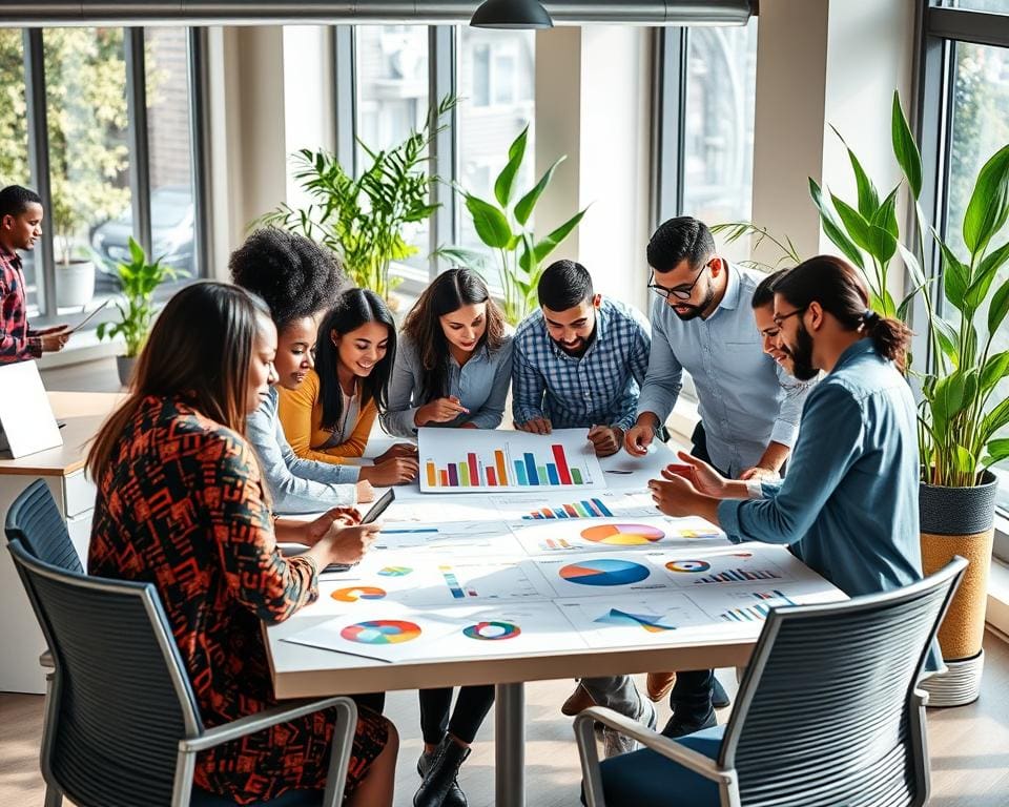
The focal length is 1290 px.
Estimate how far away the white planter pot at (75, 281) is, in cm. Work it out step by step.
Opposite edges: (75, 261), (75, 307)
Physical size ≈ 30.1 cm
Size in pixels = 307 - 261 = 46 px
Distance from the camera = focal length × physical size / size in pixels = 1290 × 30.1 / 46 = 844.1 cm
